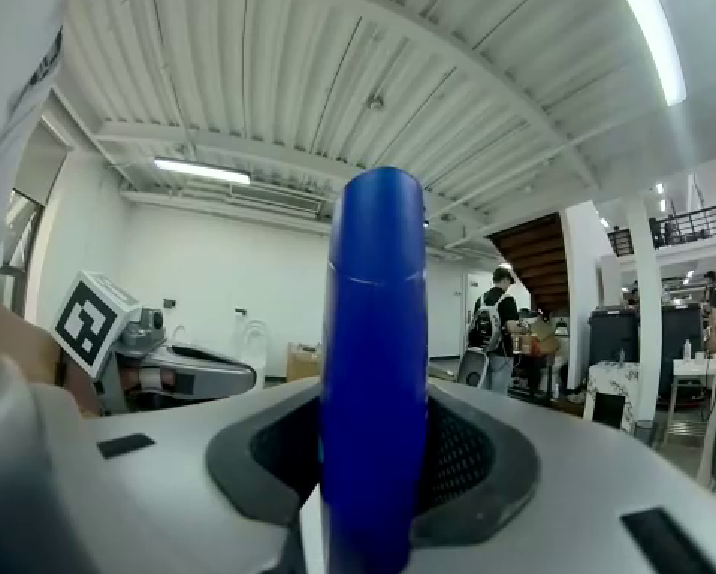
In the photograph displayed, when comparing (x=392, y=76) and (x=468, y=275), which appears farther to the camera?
(x=468, y=275)

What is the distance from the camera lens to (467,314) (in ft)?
16.515

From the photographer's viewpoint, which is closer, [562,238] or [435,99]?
[435,99]

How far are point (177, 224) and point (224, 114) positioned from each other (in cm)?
227.2

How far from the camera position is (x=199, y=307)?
317.9 centimetres

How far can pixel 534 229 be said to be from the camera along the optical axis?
297.5cm

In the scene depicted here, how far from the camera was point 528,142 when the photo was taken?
1.577 meters

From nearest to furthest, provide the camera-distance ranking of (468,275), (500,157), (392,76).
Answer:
1. (392,76)
2. (500,157)
3. (468,275)

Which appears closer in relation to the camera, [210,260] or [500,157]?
[500,157]

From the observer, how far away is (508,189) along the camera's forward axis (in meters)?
2.418

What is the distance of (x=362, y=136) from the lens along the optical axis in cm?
193.7

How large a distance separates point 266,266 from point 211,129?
2.178 metres

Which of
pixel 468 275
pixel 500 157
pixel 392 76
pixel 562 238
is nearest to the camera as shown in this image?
pixel 392 76

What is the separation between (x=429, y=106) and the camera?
146.5cm

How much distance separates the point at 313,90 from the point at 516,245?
390.9cm

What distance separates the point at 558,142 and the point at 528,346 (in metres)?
2.124

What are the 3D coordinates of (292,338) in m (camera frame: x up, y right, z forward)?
(-0.859, -1.087, 3.676)

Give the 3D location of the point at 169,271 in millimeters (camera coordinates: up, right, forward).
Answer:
(183, -2973, 3024)

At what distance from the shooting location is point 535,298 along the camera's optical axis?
152.56 inches

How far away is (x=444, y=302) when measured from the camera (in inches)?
191.47

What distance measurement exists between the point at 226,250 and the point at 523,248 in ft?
16.645

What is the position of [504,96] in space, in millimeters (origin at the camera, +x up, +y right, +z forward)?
(1291, 991, 1037)

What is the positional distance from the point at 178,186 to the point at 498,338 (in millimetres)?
4814
